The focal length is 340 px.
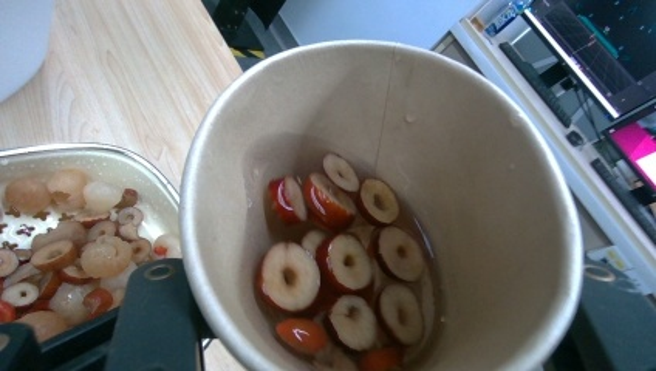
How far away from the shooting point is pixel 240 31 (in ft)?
5.309

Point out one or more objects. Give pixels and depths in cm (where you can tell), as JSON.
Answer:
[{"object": "paper cup", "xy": [463, 155]}, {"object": "container", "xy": [115, 166], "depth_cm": 20.4}]

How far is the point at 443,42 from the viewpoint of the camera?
1.301 metres

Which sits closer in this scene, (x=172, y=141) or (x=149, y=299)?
(x=149, y=299)

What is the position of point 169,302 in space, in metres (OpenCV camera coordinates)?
(-0.029, 0.021, 0.061)

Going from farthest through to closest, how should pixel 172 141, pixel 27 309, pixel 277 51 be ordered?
pixel 277 51 > pixel 172 141 > pixel 27 309

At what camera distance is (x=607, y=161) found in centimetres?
140.5

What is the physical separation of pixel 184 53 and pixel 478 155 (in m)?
0.485

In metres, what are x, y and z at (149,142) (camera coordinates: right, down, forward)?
(-0.194, -0.046, 0.366)

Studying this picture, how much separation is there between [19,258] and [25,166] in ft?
0.160

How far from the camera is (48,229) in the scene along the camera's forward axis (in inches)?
7.22

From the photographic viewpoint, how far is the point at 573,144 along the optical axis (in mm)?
1176

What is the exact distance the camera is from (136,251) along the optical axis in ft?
0.637

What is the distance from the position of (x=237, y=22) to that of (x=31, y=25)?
141.5 cm

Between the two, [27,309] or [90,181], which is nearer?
[27,309]

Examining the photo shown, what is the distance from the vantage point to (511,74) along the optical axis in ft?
3.921

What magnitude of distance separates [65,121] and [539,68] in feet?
5.729

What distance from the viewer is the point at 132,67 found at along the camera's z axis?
40.4 centimetres
